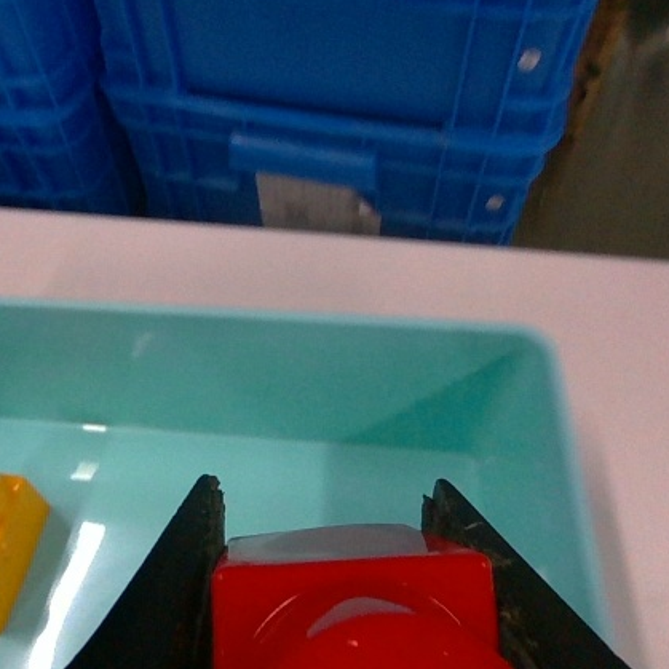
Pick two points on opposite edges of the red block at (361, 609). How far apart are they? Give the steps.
Physical size ≈ 3.2 cm
Edge pixels: (213, 609), (497, 609)
Size in the image = 497 - 213 = 284 px
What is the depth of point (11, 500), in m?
0.29
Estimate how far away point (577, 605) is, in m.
0.20
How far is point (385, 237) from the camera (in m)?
0.49
